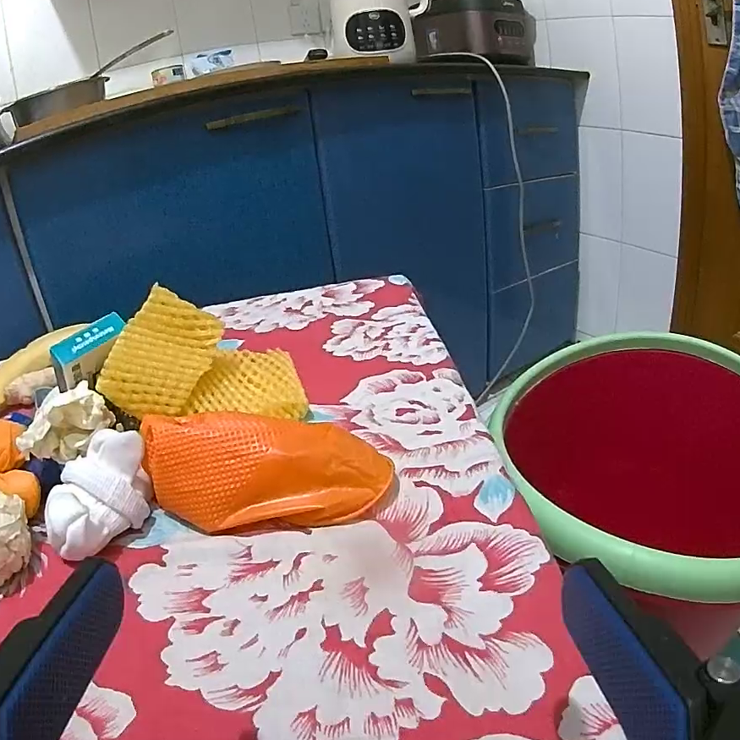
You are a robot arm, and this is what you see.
length of the orange bag at (226, 472): 12.0 cm
viewer distance to the orange bag at (226, 472): 24.0 cm
the orange bag at (226, 472) breadth: 5.0 cm
which nearer the white kettle or the yellow banana: the yellow banana
